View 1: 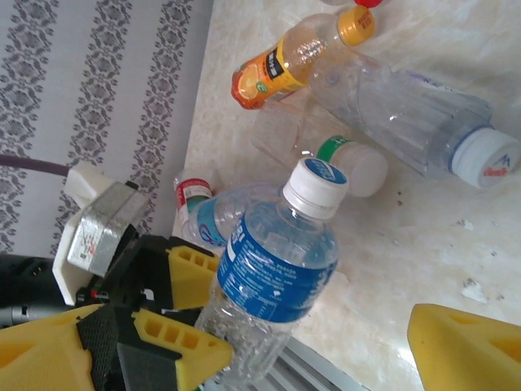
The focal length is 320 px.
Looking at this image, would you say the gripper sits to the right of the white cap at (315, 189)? no
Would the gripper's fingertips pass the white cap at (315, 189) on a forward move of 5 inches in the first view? yes
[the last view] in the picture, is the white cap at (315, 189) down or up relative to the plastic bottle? up
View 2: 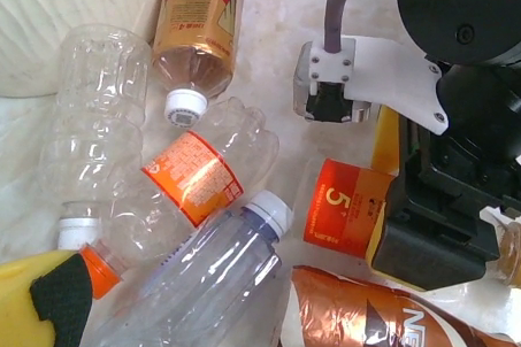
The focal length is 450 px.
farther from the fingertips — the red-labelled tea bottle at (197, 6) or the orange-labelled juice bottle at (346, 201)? the red-labelled tea bottle
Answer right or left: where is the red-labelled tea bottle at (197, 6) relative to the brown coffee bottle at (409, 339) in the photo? left
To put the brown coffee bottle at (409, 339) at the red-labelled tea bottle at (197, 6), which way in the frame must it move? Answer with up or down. up
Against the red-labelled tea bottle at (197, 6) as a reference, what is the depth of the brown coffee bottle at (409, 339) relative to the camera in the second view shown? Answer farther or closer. closer
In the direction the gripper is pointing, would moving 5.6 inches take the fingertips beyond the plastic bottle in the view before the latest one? yes
